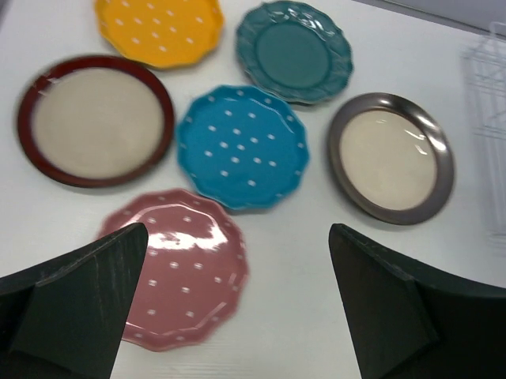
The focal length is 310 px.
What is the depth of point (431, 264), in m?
0.47
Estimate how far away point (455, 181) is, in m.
0.53
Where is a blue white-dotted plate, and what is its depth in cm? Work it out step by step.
Position in the image: (243, 153)
Edges: (184, 118), (300, 176)
Size in the image = √((300 - 184)² + (176 - 118)²) = 130 px
Actual size ≈ 18.8 cm
Depth = focal length · actual size / size in the image = 310 · 18.8 / 130 = 44.8 cm
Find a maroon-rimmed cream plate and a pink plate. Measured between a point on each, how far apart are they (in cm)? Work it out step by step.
Maroon-rimmed cream plate: pixel (66, 67), depth ≈ 42.9 cm
Pink plate: pixel (194, 274), depth ≈ 40.0 cm
Gap across the image ≈ 33.8 cm
Depth gap = 42.9 - 40.0 = 2.9 cm
Total distance = √(gap across the image² + depth gap²) = √(33.8² + 2.9²) = 33.9 cm
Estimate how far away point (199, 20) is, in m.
0.50
